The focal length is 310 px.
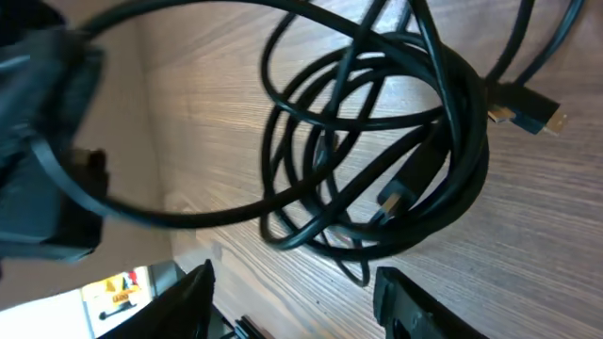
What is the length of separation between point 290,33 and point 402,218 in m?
0.274

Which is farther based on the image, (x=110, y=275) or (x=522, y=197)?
(x=110, y=275)

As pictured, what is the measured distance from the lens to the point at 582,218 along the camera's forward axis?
17.1cm

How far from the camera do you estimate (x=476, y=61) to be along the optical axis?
0.196 m

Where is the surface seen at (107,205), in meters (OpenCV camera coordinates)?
(-0.057, 0.011, 0.091)

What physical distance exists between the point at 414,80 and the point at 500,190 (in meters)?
0.098

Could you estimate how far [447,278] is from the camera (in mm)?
241

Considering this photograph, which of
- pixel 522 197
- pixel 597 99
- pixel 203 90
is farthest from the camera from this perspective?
pixel 203 90

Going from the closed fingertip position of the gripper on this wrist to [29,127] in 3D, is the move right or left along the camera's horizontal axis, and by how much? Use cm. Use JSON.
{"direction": "left", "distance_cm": 7.8}

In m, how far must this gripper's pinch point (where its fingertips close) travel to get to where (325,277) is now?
0.280

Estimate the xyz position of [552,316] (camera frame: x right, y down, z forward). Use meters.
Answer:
(0.160, 0.094, 0.191)

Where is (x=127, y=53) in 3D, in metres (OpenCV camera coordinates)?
(-0.398, -0.270, 0.707)

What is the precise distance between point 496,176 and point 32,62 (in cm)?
23.9

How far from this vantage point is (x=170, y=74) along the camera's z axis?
60.6cm

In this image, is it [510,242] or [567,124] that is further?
[510,242]

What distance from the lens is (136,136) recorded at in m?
0.749

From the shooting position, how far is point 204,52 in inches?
18.77

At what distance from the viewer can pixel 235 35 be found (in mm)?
405

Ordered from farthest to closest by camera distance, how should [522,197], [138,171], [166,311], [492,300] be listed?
[138,171]
[492,300]
[522,197]
[166,311]

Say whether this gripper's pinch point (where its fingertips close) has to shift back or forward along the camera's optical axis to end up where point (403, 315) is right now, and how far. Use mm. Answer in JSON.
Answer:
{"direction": "back", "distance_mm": 20}

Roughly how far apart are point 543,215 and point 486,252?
4.6 cm

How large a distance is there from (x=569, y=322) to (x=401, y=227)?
0.170m

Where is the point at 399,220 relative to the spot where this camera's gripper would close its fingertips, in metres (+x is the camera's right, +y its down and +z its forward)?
(0.035, -0.017, 0.011)

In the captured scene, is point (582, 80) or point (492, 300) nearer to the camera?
point (582, 80)

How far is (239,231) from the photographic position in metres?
0.506

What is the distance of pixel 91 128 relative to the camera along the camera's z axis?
687 millimetres

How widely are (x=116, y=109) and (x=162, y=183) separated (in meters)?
0.207
